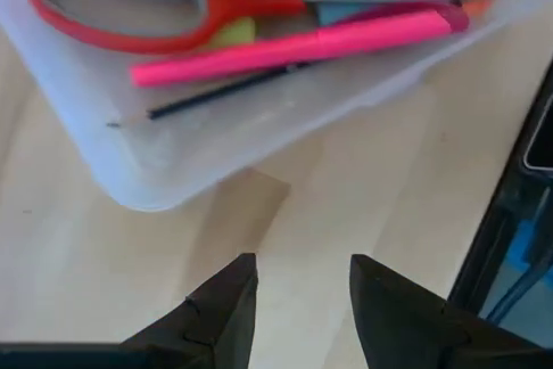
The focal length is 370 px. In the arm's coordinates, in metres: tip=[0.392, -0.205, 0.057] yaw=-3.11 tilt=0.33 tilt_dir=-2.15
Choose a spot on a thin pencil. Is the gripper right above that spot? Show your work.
Thin pencil: pixel (217, 93)
Going straight down, the gripper lands at: (271, 238)
Gap right in the picture ≈ -0.024 m
Gap up in the picture ≈ 0.065 m
Picture right, in the arm's axes = (cos(yaw), sin(yaw)) = (cos(-3.11), sin(-3.11)) = (-1.000, -0.032)
Picture up, in the arm's axes = (-sin(yaw), cos(yaw)) = (0.032, -1.000)
Move = gap right × picture right + gap up × picture up = -0.024 × (-1.000, -0.032) + 0.065 × (0.032, -1.000) = (0.026, -0.064) m
New position = tip + move = (0.392, -0.205) + (0.026, -0.064) = (0.418, -0.269) m
Length of the move = √(0.026² + (-0.064)²) = 0.069 m
Lined up (within 0.02 m)? 0.069 ≥ 0.02, so no
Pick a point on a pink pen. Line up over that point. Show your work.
Pink pen: pixel (296, 44)
Going straight down, the gripper lands at: (271, 238)
Gap right in the picture ≈ 0.004 m
Gap up in the picture ≈ 0.078 m
Picture right, in the arm's axes = (cos(yaw), sin(yaw)) = (cos(-3.11), sin(-3.11)) = (-1.000, -0.032)
Picture up, in the arm's axes = (-sin(yaw), cos(yaw)) = (0.032, -1.000)
Move = gap right × picture right + gap up × picture up = 0.004 × (-1.000, -0.032) + 0.078 × (0.032, -1.000) = (-0.002, -0.078) m
New position = tip + move = (0.392, -0.205) + (-0.002, -0.078) = (0.390, -0.283) m
Length of the move = √((-0.002)² + (-0.078)²) = 0.078 m
Lined up to begin with (within 0.02 m)? 0.078 ≥ 0.02, so no
